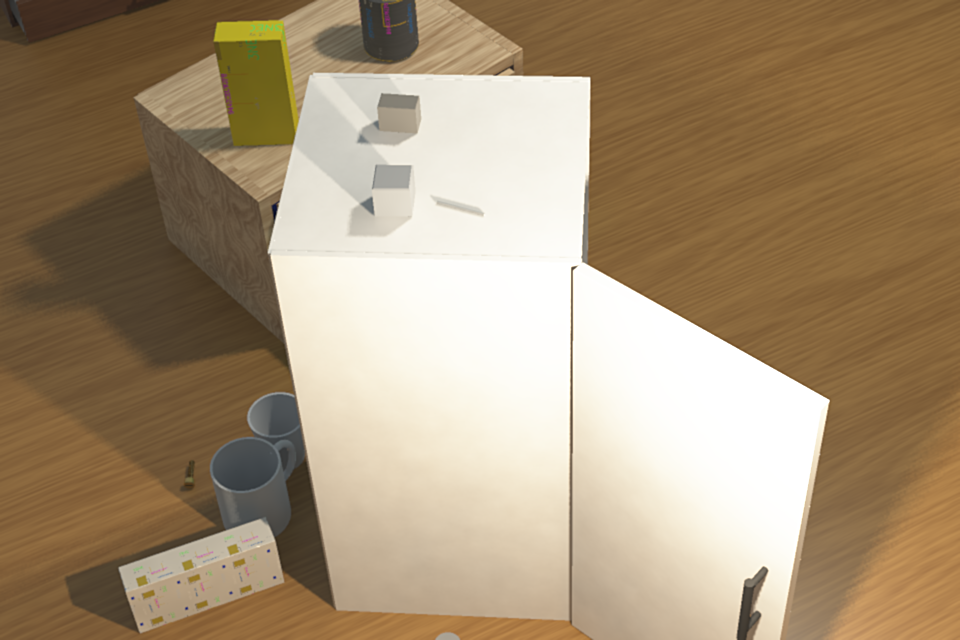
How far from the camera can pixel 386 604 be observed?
2033mm

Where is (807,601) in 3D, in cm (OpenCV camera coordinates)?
(41.1, 35.3, 203.4)

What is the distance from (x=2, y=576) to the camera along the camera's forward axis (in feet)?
6.913

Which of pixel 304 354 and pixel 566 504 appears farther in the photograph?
pixel 566 504

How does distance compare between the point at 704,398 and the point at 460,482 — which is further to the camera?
the point at 460,482

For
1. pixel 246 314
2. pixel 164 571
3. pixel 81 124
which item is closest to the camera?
pixel 164 571

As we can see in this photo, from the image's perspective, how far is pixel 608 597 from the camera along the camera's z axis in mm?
1912

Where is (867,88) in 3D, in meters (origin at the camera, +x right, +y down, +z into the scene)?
(0.650, -0.388, 2.720)

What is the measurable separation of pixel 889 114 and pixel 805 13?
30.0cm

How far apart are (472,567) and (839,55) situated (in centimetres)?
128.0

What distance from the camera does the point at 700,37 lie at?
9.296ft

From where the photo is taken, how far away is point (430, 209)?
5.357ft

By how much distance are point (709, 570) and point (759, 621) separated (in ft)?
0.244

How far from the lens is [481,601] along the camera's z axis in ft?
6.602

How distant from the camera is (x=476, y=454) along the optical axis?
5.904 feet

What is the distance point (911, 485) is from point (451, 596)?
2.086 feet

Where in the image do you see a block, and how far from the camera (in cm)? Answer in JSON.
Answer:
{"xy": [399, 113], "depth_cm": 169.7}

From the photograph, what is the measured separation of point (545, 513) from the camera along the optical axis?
1.869 meters
